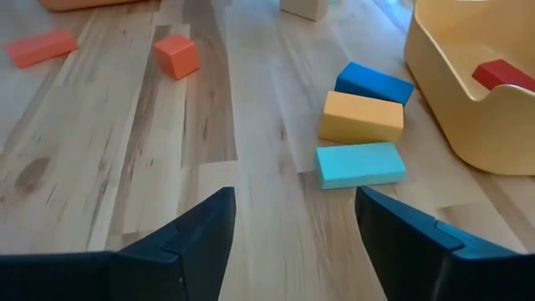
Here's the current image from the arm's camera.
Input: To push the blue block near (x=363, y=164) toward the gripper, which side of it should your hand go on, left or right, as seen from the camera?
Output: right
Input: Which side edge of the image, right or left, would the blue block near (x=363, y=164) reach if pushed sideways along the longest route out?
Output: left
